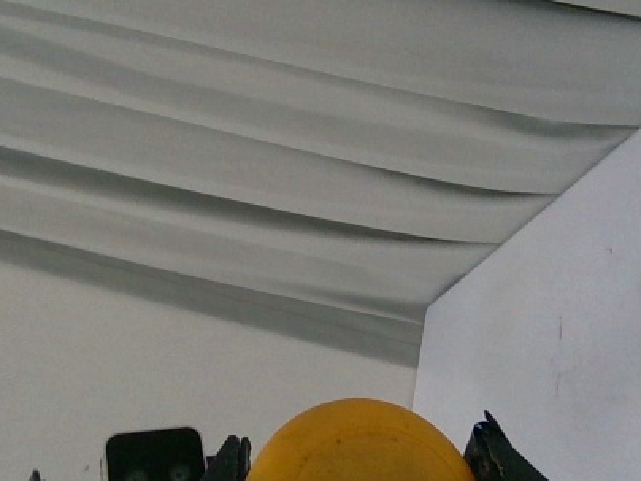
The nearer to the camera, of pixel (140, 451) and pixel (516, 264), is pixel (140, 451).
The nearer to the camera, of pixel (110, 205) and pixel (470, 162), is pixel (470, 162).
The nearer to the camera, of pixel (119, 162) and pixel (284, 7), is pixel (284, 7).
